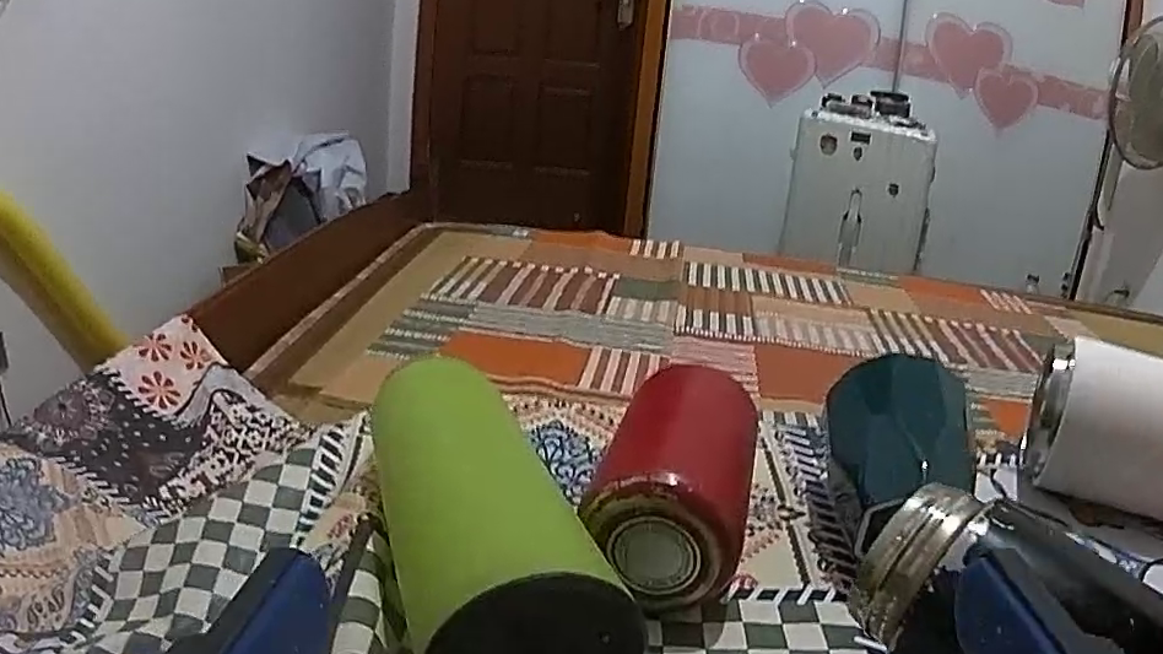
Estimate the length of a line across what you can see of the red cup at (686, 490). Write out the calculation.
Actual size ~ 5.7 cm
Endpoints: (593, 477), (748, 500)
Apparent size = sqrt((748 - 593)**2 + (500 - 477)**2) = 157 px
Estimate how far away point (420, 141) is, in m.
2.826
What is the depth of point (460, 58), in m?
2.699
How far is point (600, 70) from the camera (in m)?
2.685
